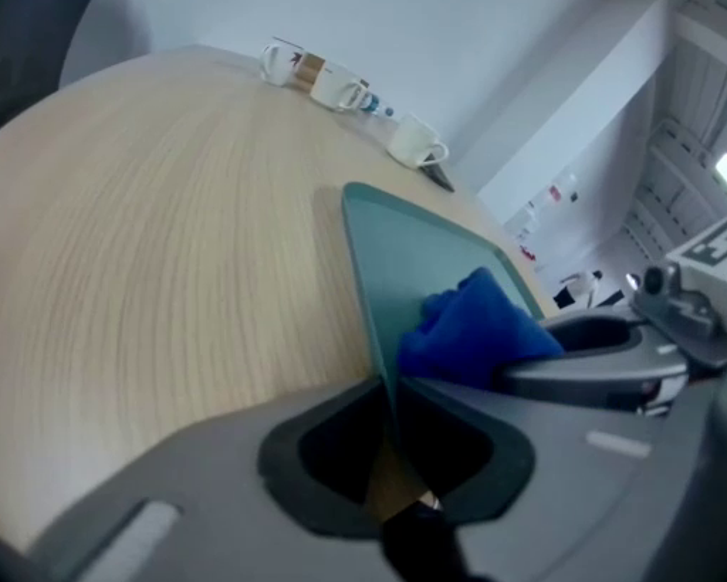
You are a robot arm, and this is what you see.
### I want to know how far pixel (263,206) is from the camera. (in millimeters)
141

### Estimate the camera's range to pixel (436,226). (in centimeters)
27.3

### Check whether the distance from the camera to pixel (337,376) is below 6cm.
No.

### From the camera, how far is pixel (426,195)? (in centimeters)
34.7

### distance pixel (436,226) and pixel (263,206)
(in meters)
0.219

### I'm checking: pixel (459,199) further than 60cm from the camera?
No.

